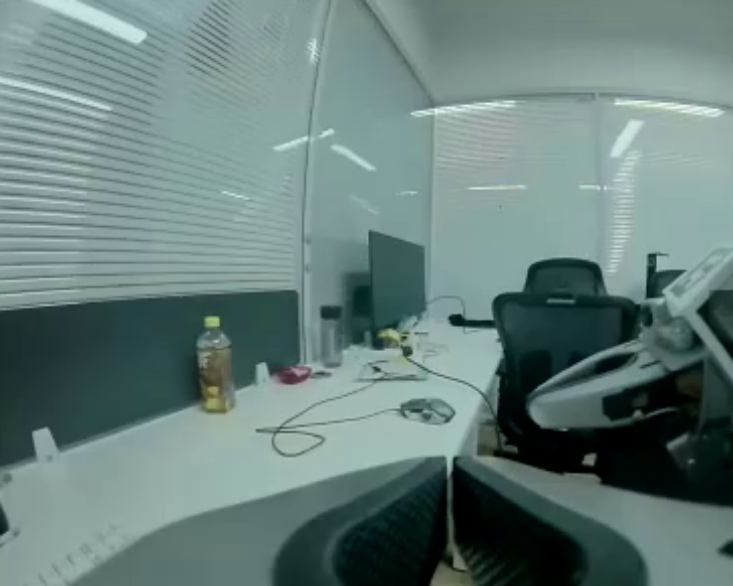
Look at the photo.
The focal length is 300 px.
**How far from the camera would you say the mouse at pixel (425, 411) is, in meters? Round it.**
It's about 0.59 m away.

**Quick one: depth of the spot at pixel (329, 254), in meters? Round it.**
About 1.16 m from the camera.

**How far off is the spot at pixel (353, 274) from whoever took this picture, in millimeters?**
1313 mm or so.

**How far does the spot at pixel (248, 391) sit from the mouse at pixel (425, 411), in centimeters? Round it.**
About 48 cm apart.

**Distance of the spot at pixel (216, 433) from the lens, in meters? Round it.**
The camera is 0.56 m from the spot at pixel (216, 433).

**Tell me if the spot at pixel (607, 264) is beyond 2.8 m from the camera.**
No

